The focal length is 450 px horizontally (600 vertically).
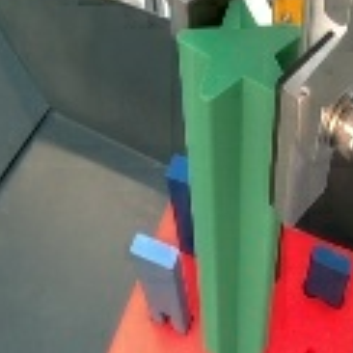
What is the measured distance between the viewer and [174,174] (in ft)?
1.35

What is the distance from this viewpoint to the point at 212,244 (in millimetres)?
156

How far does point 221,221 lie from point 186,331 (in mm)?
307

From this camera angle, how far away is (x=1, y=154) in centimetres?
64.2

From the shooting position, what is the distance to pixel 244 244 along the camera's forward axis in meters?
0.16

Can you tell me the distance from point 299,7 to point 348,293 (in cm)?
23.4

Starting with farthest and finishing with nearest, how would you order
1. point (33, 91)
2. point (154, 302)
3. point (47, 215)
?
point (33, 91)
point (47, 215)
point (154, 302)

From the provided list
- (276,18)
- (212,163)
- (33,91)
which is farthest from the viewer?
(33,91)

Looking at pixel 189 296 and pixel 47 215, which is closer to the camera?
pixel 189 296

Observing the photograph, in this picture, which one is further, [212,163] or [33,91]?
[33,91]

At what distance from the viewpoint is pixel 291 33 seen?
13.0 cm

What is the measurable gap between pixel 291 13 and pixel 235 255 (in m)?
0.39

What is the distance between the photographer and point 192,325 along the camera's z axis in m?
0.45

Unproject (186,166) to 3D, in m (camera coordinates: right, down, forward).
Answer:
(0.010, -0.006, 0.412)

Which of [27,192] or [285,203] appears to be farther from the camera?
[27,192]

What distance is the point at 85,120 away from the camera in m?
0.66

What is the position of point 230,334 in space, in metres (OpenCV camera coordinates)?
(0.024, 0.052, 0.193)

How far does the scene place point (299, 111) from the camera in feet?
0.34

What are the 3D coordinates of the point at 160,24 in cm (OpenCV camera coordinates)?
(-1.6, -12.5, 52.0)

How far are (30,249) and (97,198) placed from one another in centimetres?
9.4

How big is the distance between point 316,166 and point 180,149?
18.56 inches

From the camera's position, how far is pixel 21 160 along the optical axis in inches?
25.59

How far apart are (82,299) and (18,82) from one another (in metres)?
0.27
